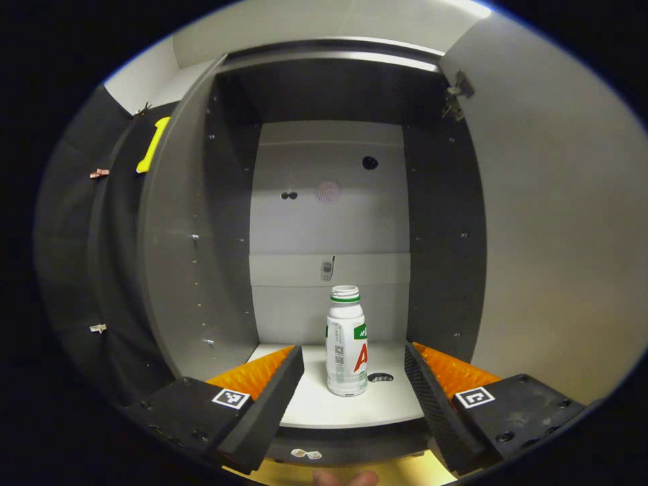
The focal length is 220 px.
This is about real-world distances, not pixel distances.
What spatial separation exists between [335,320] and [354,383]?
0.125m

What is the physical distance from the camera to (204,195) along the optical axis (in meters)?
0.270

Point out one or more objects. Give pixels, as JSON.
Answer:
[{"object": "person", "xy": [368, 479]}, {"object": "hinge", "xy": [457, 91]}]

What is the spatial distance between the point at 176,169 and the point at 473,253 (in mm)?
375

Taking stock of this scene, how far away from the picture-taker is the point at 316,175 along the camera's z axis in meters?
0.463

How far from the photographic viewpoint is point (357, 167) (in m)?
0.464

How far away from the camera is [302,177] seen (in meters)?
0.464

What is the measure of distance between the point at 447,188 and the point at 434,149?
0.318 ft

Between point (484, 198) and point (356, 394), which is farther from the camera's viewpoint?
point (356, 394)

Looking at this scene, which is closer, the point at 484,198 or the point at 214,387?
the point at 214,387

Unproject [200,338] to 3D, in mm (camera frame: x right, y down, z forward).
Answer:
(-173, 144, 233)

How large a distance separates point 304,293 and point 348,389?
245 mm

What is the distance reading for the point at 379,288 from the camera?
0.449m

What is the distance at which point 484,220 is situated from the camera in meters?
0.190

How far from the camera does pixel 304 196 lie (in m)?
0.461

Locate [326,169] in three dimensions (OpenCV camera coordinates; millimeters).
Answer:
(2, -190, 464)

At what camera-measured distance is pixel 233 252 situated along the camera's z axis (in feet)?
1.250

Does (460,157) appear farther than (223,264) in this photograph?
No
